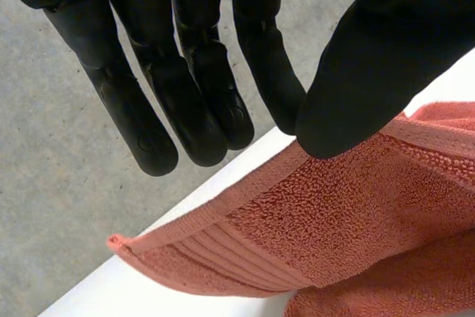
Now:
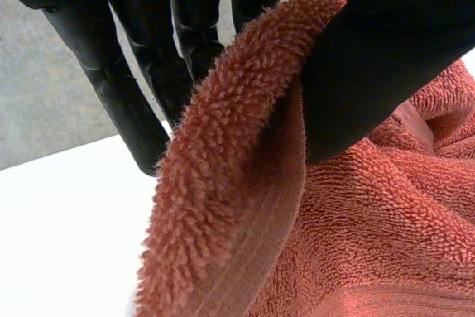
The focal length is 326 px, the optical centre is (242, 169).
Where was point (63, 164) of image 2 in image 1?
[95, 289]
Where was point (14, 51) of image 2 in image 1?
[16, 198]
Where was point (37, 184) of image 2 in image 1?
out of view
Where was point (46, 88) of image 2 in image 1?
[56, 221]
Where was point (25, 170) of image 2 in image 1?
[60, 309]
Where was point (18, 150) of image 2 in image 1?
[47, 290]
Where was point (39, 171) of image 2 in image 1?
[74, 305]
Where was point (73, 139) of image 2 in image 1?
[96, 258]
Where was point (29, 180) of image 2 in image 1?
out of view
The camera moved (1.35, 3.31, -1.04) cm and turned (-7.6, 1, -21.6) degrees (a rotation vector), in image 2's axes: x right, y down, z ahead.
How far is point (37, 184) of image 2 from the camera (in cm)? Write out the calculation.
In image 1: out of view, so can't triangulate
Depth by eye: about 51.7 cm
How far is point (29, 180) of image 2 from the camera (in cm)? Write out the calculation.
In image 1: out of view, so can't triangulate
Depth by eye: about 54.2 cm
